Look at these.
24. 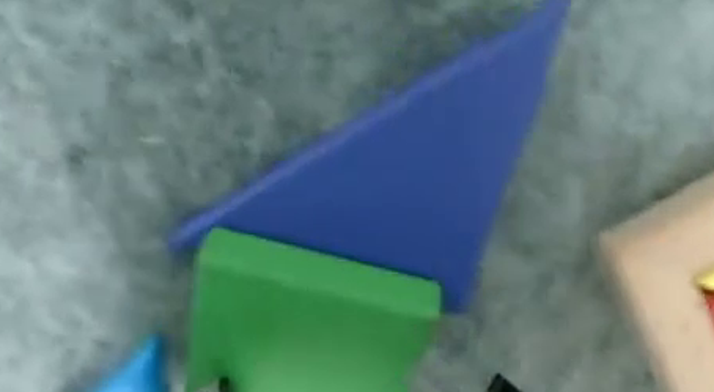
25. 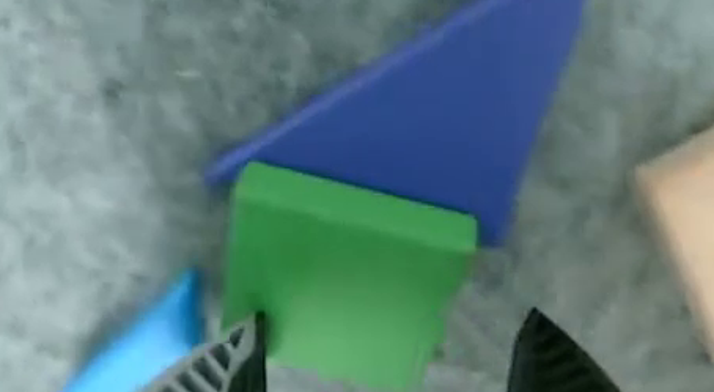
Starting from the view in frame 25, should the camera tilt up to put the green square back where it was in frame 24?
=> yes
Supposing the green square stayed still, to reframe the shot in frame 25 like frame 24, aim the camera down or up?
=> up
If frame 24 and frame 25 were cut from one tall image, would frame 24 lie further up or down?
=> up
